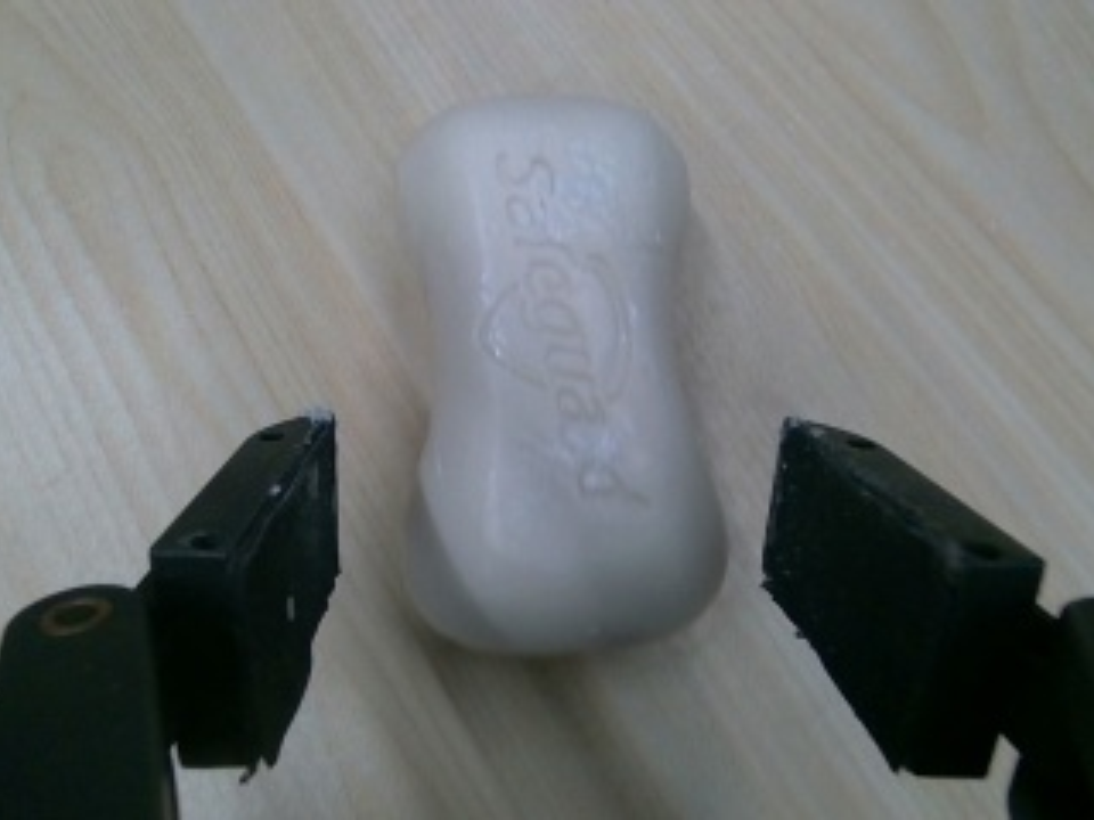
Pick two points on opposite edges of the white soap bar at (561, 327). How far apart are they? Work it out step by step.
Physical size ≈ 9.0 cm
Edges: (557, 99), (567, 649)
Size in pixels = sqrt((567 - 557)^2 + (649 - 99)^2) = 550 px
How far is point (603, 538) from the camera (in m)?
0.109
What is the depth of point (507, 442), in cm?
11.1
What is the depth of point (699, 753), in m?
0.132
